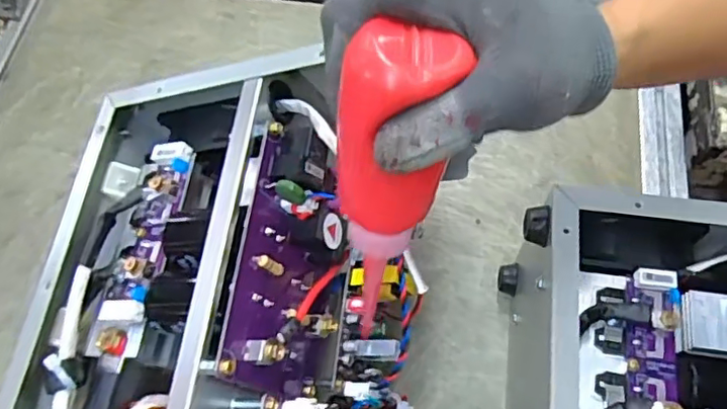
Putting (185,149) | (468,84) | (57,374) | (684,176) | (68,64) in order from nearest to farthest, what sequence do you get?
(468,84) → (57,374) → (185,149) → (684,176) → (68,64)

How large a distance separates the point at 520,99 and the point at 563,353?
0.546 feet

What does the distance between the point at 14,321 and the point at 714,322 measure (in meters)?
0.501

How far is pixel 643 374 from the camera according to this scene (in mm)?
319

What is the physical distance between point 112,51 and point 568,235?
47.8cm

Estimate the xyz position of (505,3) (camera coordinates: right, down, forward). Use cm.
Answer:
(5.4, -7.7, 22.4)

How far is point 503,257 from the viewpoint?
49.1 cm

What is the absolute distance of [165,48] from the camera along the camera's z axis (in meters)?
0.601

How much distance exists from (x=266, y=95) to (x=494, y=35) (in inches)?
6.83

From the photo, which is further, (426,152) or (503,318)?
(503,318)

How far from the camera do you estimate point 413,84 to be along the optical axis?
0.208 m

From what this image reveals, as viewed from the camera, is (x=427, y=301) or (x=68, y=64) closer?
(x=427, y=301)

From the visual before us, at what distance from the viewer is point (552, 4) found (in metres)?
0.238

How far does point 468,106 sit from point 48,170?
46.5 centimetres

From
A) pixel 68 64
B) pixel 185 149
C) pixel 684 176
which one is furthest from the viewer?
pixel 68 64

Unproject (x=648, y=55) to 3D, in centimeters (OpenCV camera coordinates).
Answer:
(12.8, -6.7, 25.8)

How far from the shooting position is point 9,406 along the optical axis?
0.340 meters

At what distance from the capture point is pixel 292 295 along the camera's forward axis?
1.092 ft

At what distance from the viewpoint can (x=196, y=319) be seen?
0.323 meters

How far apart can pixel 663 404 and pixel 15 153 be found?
1.830ft

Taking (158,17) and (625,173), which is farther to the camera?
(158,17)

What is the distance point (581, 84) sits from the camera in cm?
23.6

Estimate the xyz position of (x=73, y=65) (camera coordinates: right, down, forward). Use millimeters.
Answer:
(-278, -134, 596)
